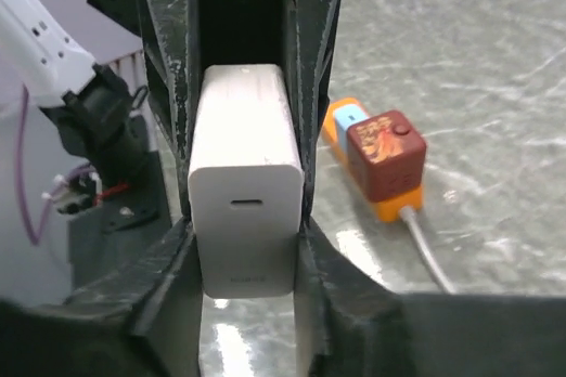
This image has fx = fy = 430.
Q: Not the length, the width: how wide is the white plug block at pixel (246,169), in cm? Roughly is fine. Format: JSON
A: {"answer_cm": 3}
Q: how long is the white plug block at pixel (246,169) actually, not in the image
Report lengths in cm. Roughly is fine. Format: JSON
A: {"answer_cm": 8}
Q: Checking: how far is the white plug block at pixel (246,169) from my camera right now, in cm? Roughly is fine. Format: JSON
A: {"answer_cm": 10}
